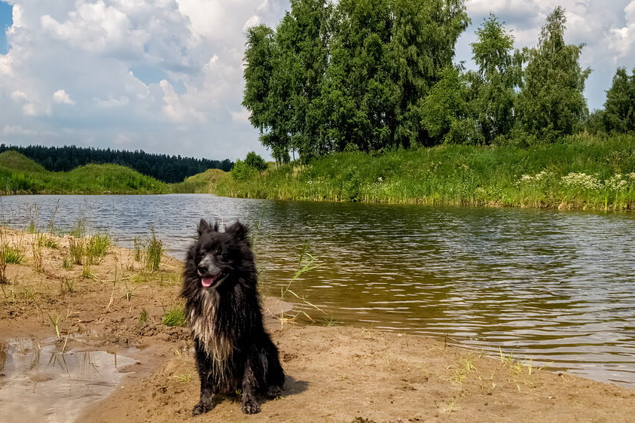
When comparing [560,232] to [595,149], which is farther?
[595,149]

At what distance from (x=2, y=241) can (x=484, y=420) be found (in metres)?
10.2

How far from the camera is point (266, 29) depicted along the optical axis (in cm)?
5942

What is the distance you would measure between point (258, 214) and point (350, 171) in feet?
55.6

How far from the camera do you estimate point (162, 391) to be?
16.5ft

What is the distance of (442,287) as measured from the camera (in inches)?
394

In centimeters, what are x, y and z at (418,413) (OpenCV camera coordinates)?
(83, 167, 429)

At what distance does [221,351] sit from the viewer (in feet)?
15.1

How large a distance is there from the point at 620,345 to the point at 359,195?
32.2 metres

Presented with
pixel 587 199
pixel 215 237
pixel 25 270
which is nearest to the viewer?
pixel 215 237

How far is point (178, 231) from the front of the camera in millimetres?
19508

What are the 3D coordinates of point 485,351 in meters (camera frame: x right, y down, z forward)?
(2.08, 1.73, 6.43)

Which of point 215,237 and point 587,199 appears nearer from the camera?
point 215,237

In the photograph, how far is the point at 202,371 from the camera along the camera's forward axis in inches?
185

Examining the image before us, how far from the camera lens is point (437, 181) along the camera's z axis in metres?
34.3

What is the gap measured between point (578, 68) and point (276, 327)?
73684 mm

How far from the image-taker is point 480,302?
350 inches

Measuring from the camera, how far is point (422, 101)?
175ft

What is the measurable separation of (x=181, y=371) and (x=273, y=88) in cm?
5501

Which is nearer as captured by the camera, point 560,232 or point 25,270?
point 25,270

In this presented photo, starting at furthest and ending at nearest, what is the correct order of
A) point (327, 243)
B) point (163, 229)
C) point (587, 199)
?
point (587, 199) → point (163, 229) → point (327, 243)

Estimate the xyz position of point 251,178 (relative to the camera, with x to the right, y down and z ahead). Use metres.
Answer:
(-7.23, -3.60, 54.12)

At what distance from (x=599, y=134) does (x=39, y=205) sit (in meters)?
41.0
